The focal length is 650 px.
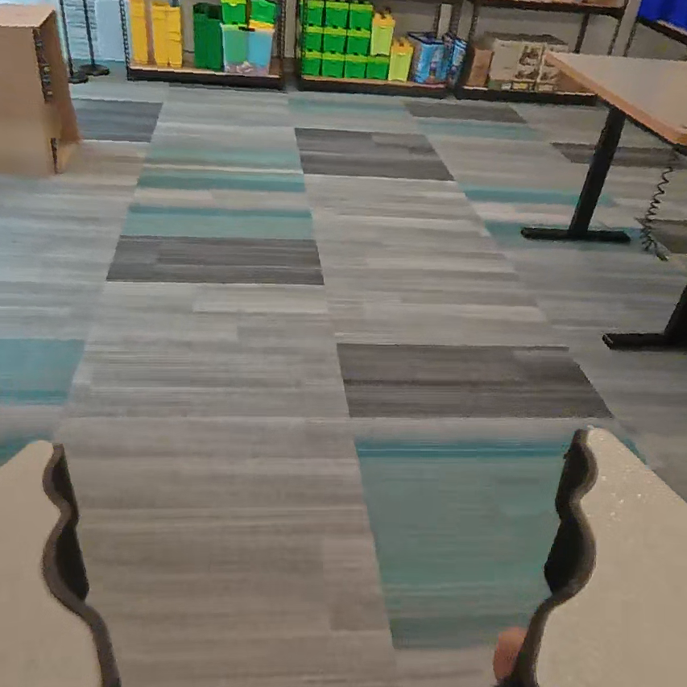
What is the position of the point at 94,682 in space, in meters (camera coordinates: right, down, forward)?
(-0.028, 0.038, 0.066)

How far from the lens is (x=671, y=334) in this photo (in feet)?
8.828

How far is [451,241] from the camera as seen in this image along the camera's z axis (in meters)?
3.449

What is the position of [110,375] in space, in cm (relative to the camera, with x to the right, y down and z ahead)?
(-80.1, 12.7, 222.6)

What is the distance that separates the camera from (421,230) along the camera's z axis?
11.597 feet

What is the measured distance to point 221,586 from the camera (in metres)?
1.508

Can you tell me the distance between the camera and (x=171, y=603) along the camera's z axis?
4.765 ft

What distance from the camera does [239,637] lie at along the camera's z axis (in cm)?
139.2

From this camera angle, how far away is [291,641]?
139.3 cm

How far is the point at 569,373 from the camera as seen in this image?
2.493 metres

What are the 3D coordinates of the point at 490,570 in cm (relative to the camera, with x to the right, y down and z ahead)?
(38.7, 60.4, 163.6)

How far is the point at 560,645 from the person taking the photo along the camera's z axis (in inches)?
2.86
